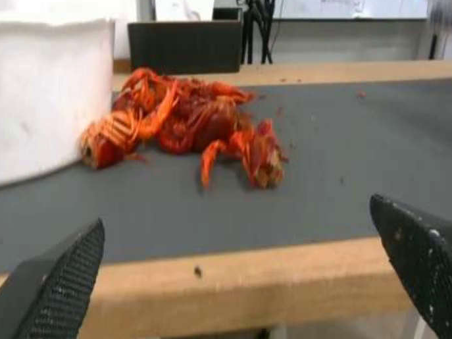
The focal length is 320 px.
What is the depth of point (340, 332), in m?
1.192
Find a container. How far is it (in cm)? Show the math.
Location: (168, 47)
Edges: (130, 43), (242, 39)
Apparent size = sqrt((242 - 130)^2 + (43 - 39)^2) = 112 px
Actual size ≈ 22.6 cm
Distance = focal length * actual size / apparent size = 320 * 22.6 / 112 = 64.6 cm
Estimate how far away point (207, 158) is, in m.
0.240
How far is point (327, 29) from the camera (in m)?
2.906
